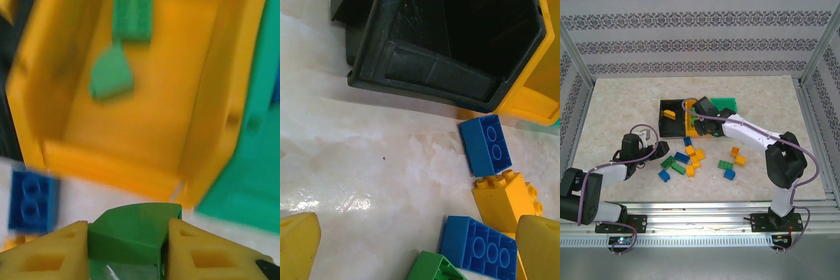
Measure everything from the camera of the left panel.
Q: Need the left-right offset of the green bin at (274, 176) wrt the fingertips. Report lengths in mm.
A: right 119 mm
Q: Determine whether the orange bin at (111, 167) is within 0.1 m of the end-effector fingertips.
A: yes
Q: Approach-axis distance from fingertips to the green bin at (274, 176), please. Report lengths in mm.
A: 93 mm
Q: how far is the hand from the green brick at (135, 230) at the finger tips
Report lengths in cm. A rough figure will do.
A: 2 cm
